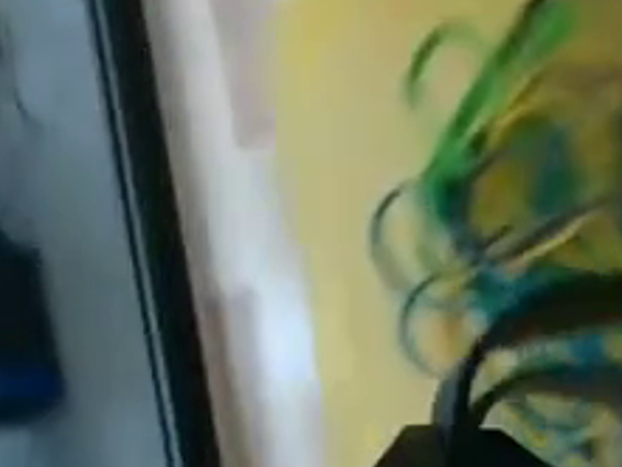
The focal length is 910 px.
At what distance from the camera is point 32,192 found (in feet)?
8.730

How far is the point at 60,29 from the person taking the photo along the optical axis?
2449 millimetres

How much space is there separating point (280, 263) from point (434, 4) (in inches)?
5.63

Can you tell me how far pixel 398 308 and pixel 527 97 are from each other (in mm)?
67

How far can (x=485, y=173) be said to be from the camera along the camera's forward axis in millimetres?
236

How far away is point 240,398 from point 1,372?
90.80 inches

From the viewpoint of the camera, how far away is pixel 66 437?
8.594 ft

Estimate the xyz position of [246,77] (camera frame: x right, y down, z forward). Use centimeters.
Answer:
(-2.5, -6.1, 37.0)

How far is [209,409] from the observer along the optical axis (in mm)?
404

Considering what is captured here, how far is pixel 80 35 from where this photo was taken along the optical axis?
7.750ft

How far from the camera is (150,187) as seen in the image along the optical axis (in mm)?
415

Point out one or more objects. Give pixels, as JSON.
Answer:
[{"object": "thin dark rubber band", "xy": [595, 369]}]

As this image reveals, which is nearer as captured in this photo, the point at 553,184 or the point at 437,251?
the point at 553,184

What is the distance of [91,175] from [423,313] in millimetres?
2203

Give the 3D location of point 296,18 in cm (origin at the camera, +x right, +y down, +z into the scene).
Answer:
(-0.3, -5.5, 23.9)

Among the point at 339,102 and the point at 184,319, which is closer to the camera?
the point at 339,102

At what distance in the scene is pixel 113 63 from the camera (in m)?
0.422

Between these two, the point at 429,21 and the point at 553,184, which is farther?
the point at 429,21
